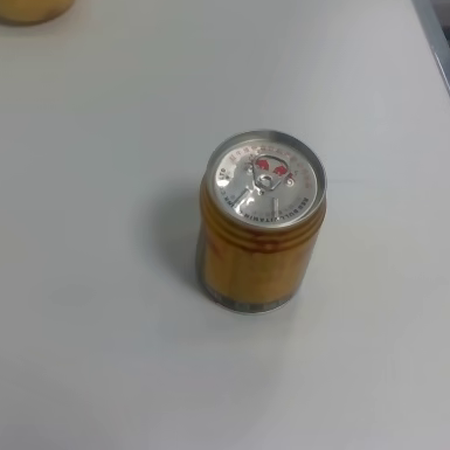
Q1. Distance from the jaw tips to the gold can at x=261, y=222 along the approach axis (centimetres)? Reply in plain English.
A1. In the gripper's forward direction, the gap from the tips to the gold can at x=261, y=222 measures 20.2 cm.

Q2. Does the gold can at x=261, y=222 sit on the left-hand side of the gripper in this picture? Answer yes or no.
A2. No

